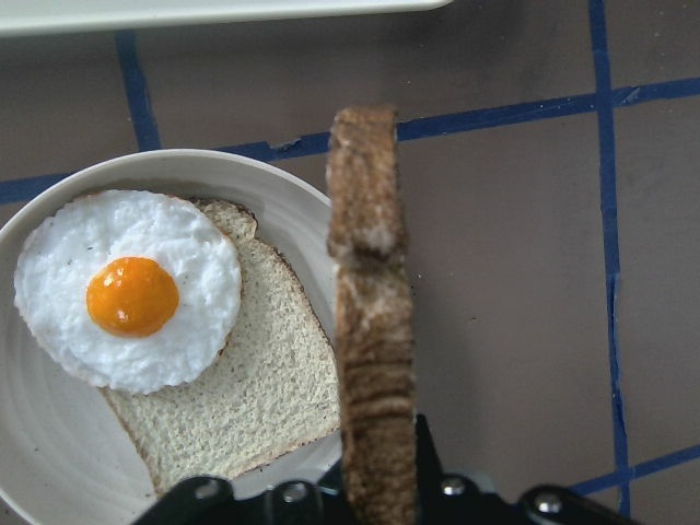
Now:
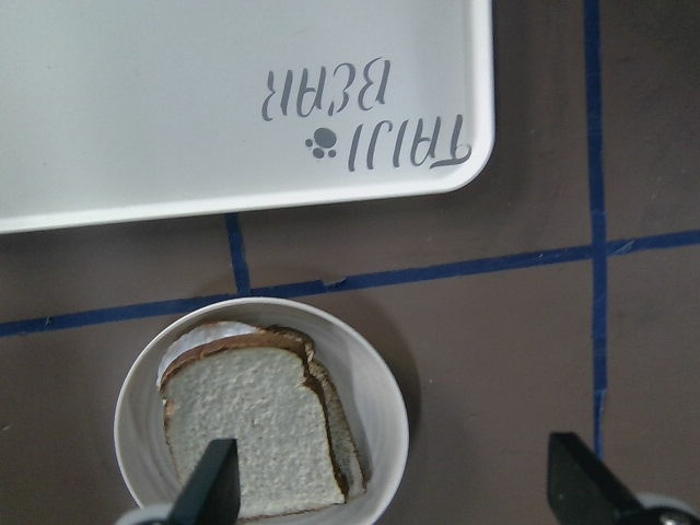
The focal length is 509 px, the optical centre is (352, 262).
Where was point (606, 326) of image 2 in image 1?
[615, 195]
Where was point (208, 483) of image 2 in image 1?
on the gripper
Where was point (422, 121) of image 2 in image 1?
out of view
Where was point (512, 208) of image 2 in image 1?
[506, 42]
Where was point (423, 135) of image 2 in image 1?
out of view
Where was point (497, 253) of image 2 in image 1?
[491, 102]
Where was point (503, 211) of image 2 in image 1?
[496, 46]
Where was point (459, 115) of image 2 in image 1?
out of view
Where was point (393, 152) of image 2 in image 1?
out of view
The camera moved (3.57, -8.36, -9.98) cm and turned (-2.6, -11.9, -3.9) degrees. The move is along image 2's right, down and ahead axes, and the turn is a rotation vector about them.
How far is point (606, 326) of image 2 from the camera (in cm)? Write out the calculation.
Match in image 1: (615, 195)
Lens distortion: small
Corrected for the turn = (615, 195) rotated by (2.6, 11.9, 3.9) degrees = (776, 184)
Parallax in x = 776 − 606 = 170 px
Pixels from centre = 776 − 352 = 424 px
Depth = (focal length × move right − pixels from centre × move ahead) ÷ parallax = (509 × 3.57 − 424 × (-9.98)) ÷ 170 = (1817.13 − (-4231.52)) ÷ 170 = 6048.65 ÷ 170 = 35.6 cm
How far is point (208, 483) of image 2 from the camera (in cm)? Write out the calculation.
Match in image 1: it moves with the camera, so can't triangulate
Estimated depth ≈ 11.9 cm
